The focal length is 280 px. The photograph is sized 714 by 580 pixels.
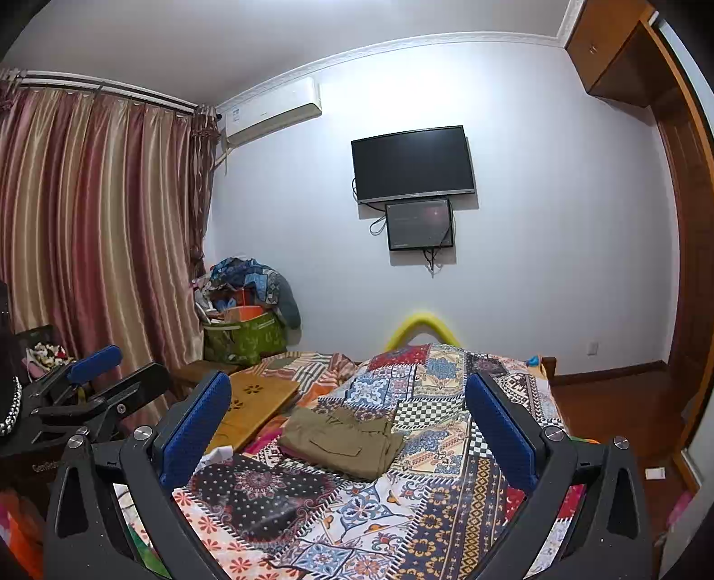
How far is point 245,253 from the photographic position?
2085mm

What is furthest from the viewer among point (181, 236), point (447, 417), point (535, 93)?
point (181, 236)

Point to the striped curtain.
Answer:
[83, 250]

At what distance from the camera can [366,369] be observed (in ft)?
3.467

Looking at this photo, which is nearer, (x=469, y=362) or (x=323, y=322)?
(x=469, y=362)

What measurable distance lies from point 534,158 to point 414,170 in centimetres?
78.6

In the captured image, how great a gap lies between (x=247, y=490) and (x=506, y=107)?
2144 mm

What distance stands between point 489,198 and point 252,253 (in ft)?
5.648

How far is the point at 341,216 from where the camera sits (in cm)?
179.8

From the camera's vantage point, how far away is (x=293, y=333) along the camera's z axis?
80.84 inches

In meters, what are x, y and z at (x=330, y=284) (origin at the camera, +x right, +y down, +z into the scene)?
(-0.183, -0.040, 1.903)

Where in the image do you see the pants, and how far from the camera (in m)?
(344, 443), 0.565 m

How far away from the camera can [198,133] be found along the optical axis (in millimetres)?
1792

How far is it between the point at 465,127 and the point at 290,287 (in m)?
1.627

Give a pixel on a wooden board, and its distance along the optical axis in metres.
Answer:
(255, 402), 0.908 metres

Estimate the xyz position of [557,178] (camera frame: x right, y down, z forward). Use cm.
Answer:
(124.7, -69.8, 130.8)

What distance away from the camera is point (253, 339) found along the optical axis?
1.683 metres

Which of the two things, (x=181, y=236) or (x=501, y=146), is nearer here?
(x=501, y=146)

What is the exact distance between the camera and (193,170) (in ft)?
6.009

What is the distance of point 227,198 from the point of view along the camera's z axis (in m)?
2.080
